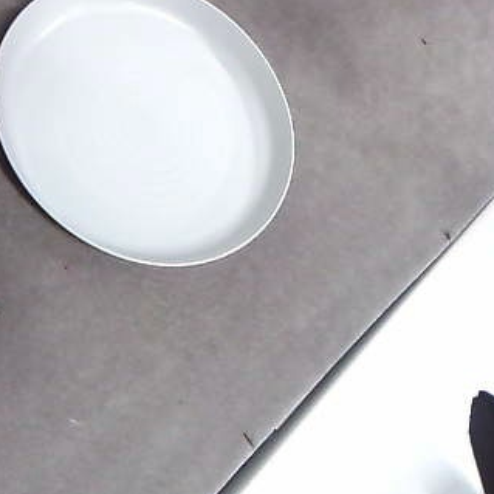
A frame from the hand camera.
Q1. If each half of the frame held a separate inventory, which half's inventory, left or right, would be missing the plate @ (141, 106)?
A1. right

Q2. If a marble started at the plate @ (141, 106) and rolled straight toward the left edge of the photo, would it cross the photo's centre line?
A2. no

